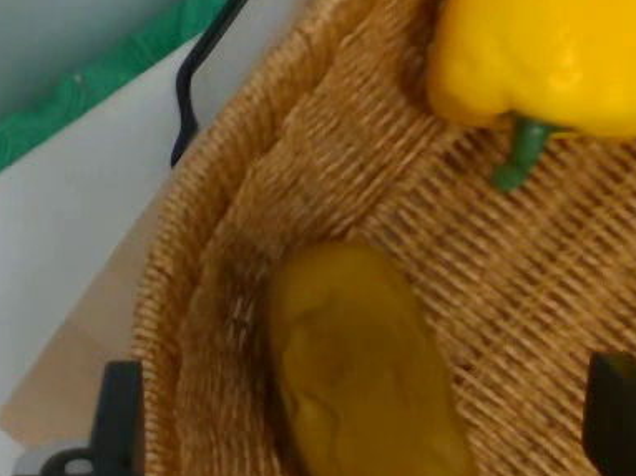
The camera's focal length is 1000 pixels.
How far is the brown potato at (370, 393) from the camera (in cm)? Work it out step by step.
Real size ≈ 5.0 cm
Edges: (279, 421), (447, 370)
Apparent size = √((447 - 279)² + (421 - 370)²) = 176 px
Distance from the camera = focal length · real size / apparent size = 1000 · 5.0 / 176 = 28.4 cm
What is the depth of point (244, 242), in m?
0.33
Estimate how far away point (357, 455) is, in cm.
27.5
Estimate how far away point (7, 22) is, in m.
0.58
